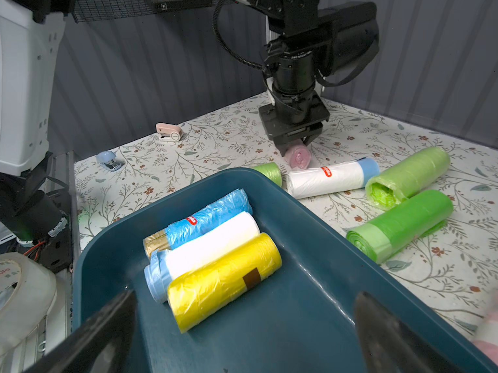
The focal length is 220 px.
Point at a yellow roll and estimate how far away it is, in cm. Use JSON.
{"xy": [209, 286], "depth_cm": 23.1}
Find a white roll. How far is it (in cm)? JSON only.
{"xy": [311, 182], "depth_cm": 35.6}
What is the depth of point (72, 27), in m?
0.53
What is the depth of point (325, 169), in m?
0.36
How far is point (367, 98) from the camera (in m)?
0.62
